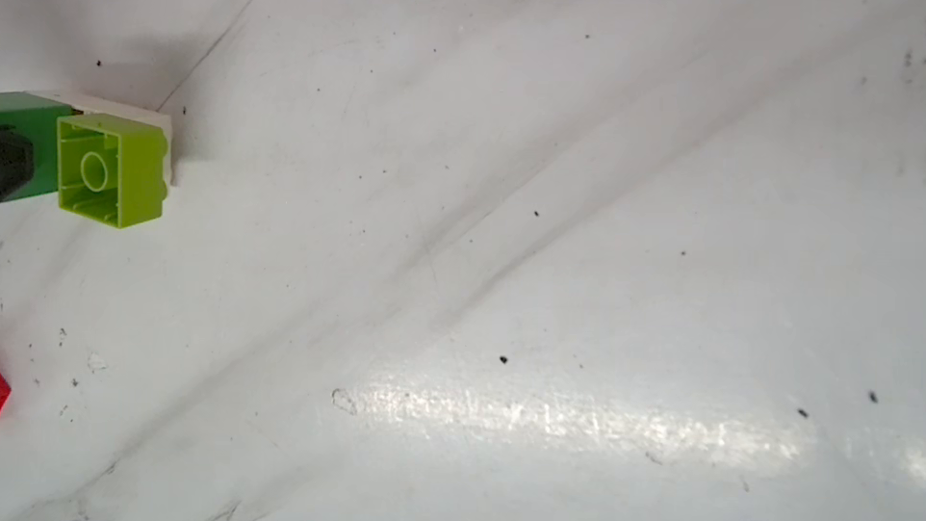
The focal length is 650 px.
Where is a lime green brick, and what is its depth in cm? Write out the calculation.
Pixel: (113, 189)
Edges: (112, 116), (112, 225)
Size in pixels = 225 - 116 = 109 px
Actual size ≈ 3.6 cm
Distance = focal length · actual size / size in pixels = 650 · 3.6 / 109 = 21.5 cm
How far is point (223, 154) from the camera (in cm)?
25.2
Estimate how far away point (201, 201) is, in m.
0.261
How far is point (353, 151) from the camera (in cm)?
22.6
